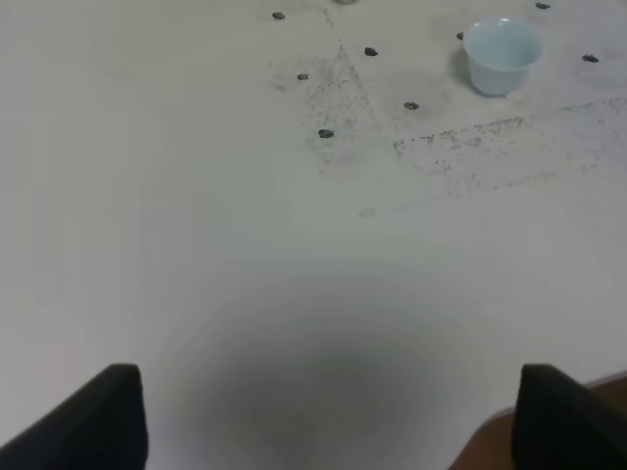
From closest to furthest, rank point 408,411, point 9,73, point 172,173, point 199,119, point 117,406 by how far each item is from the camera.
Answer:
point 117,406, point 408,411, point 172,173, point 199,119, point 9,73

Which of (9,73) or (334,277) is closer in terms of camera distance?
(334,277)

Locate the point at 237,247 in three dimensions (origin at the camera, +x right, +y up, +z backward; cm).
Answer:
(-5.2, -0.5, -38.1)

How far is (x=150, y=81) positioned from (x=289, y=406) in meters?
0.281

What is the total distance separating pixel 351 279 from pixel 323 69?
0.190 m

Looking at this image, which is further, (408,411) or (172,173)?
(172,173)

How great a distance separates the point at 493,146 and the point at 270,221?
167 millimetres

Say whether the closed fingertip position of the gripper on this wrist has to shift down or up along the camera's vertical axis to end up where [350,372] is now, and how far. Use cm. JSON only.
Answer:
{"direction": "down", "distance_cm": 4.5}

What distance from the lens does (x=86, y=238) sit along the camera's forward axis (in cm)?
38.6

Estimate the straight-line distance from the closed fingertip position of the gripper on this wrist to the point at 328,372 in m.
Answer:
0.215

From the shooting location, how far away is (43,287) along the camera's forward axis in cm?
36.7

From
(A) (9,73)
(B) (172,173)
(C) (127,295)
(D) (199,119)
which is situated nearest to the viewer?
(C) (127,295)

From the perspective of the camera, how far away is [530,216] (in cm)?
38.8

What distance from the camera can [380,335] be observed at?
0.346m

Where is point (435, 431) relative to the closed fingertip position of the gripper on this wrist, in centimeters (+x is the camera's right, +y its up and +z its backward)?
(5.8, -7.2, -19.3)

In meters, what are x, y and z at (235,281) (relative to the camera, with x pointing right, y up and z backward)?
(-0.051, -0.026, -0.367)

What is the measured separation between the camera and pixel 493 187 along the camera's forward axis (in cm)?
40.2

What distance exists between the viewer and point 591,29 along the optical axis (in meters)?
0.485

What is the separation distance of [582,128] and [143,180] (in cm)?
31.2

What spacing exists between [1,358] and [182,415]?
0.112 m

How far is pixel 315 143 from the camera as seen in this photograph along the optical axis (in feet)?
1.402

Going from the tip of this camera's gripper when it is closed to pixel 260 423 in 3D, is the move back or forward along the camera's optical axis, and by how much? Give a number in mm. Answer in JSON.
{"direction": "forward", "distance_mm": 196}

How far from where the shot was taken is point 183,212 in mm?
396

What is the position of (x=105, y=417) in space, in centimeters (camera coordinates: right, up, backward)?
(-3.7, -3.1, -10.5)

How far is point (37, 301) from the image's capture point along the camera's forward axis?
14.23 inches

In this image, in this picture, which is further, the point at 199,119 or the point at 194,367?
the point at 199,119

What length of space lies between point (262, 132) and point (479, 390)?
0.763 feet
